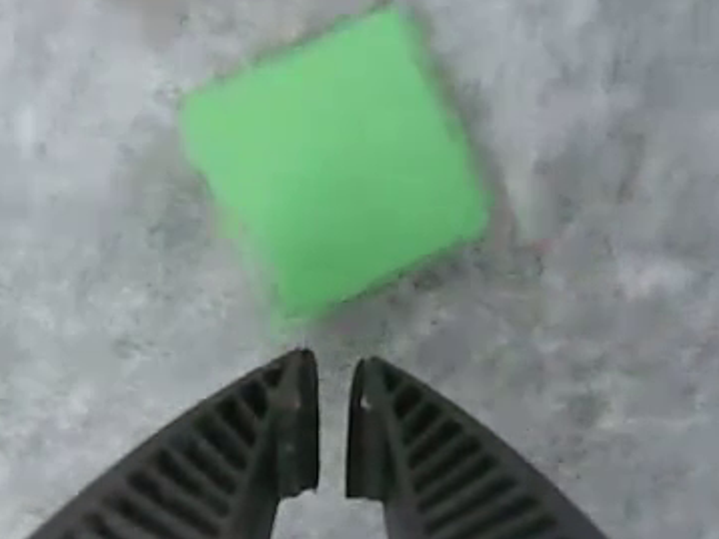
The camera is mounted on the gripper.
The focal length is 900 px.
1. From this vantage point, how far off is the green square located at x=333, y=155?
0.129 m
2. Along the viewing direction, how far away is the spot at x=477, y=53?
0.139 m
3. Give the depth of the spot at x=215, y=535 relative to the camera.
0.095 m
